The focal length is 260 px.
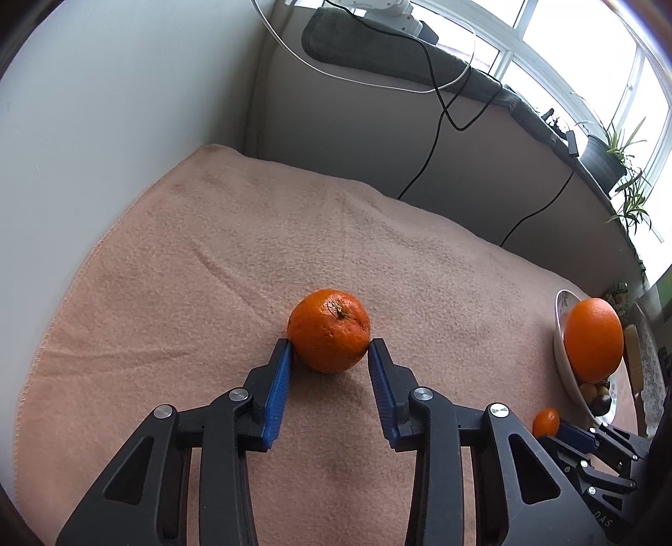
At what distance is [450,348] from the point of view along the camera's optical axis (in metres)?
0.159

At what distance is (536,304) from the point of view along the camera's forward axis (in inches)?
9.11

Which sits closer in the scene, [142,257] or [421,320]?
[142,257]

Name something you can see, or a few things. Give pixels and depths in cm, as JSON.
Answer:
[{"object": "mandarin", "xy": [328, 331], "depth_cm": 10.9}, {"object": "peach blanket", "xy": [210, 251], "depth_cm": 14.9}]

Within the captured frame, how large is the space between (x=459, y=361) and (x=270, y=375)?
0.129 meters

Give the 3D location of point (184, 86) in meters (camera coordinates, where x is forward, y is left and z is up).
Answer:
(0.141, 0.120, 0.158)

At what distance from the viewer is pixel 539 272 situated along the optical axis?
0.952 ft

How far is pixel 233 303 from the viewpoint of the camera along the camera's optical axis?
5.30 inches

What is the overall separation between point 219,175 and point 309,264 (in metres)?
0.119

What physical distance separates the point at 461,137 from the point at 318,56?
235mm

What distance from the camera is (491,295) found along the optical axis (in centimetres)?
20.8

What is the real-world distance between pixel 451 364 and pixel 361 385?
6.8 centimetres

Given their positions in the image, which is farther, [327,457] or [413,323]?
[413,323]

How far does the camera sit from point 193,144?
0.206m

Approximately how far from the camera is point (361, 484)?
0.092 m

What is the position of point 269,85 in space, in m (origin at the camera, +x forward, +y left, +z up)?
(0.287, 0.088, 0.277)

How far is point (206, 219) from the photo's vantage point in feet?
0.536

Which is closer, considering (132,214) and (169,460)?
(169,460)
